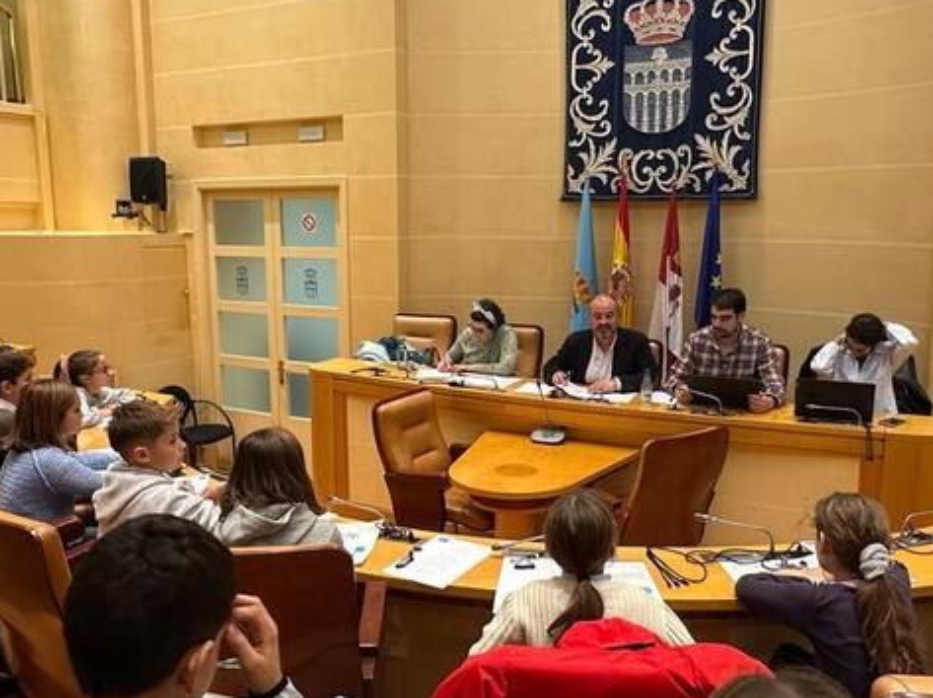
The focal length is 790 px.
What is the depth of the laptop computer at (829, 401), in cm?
363.9
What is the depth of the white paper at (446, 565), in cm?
262.1
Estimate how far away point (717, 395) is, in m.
3.908
